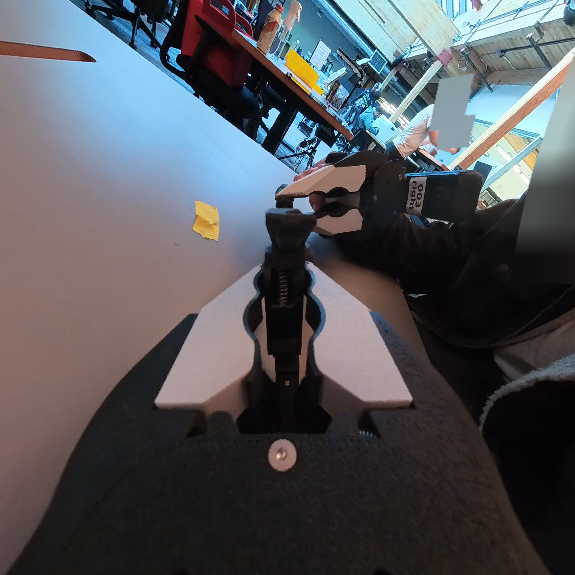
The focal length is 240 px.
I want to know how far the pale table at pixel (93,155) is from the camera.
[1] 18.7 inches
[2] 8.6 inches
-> [2] 8.6 inches
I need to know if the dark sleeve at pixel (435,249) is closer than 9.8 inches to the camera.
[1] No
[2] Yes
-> [1] No
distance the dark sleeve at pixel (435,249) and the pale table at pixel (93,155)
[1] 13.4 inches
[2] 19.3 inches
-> [2] 19.3 inches
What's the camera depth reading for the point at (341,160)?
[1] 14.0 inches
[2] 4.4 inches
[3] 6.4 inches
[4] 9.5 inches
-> [4] 9.5 inches
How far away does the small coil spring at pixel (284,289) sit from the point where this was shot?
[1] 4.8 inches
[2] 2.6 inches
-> [1] 4.8 inches
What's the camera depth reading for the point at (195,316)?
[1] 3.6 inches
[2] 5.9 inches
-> [1] 3.6 inches
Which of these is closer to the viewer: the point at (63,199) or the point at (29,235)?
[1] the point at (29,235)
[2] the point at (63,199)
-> [1] the point at (29,235)
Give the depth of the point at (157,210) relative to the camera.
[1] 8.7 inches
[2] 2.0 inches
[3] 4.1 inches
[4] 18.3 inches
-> [1] 8.7 inches
